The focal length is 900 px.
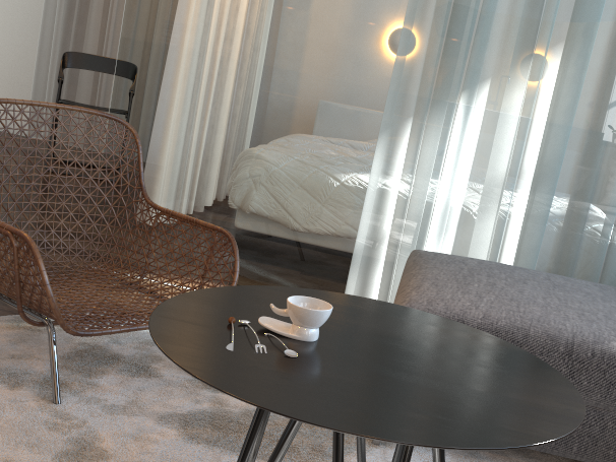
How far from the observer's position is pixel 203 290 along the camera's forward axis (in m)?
1.96

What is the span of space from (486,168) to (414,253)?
48 cm

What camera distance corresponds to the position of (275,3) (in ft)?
11.4

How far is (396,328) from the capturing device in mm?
1951

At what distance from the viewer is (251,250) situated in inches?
144

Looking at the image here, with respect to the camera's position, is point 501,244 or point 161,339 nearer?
point 161,339

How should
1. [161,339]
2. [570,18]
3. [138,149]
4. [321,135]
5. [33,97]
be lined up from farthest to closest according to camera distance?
[33,97] → [321,135] → [570,18] → [138,149] → [161,339]

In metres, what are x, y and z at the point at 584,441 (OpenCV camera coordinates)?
(0.74, 0.56, 2.38)

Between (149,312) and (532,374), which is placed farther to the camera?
(149,312)

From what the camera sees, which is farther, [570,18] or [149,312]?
[570,18]

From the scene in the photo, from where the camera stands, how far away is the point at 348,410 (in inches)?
56.1

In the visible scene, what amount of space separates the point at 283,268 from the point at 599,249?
1.24 metres

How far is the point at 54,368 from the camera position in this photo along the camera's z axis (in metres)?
2.37

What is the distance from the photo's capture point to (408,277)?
2843 mm

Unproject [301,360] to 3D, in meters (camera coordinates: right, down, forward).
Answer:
(-0.01, 0.23, 1.62)

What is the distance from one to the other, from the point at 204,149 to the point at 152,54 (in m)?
0.43

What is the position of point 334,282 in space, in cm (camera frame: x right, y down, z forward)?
(11, 21, 361)

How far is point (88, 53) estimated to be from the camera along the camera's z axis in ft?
21.9

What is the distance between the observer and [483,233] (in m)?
3.49

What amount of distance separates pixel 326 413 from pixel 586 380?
119 centimetres

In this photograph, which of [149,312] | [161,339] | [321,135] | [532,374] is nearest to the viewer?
[161,339]

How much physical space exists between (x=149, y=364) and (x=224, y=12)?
1.47 metres

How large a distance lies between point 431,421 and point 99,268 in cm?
179
